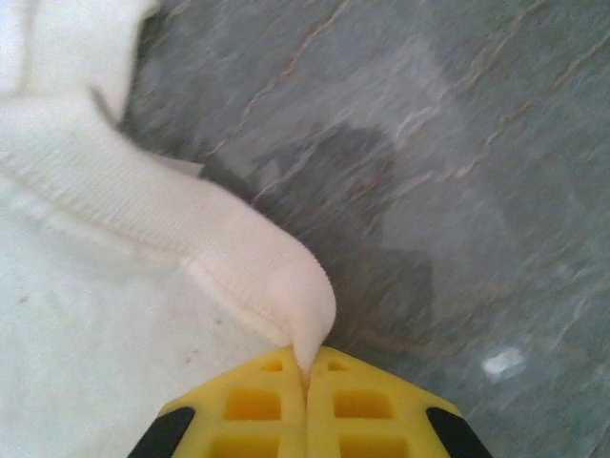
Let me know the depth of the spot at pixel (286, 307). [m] 0.090 meters from the camera.
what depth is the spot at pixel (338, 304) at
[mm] About 98 millimeters from the camera.
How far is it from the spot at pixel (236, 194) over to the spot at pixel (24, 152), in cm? Around 5.1 centimeters.
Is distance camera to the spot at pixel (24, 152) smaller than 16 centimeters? yes
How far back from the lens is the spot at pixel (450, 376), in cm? I'd say 9.9 centimeters.
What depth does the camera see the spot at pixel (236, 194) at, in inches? 3.8 inches from the camera.
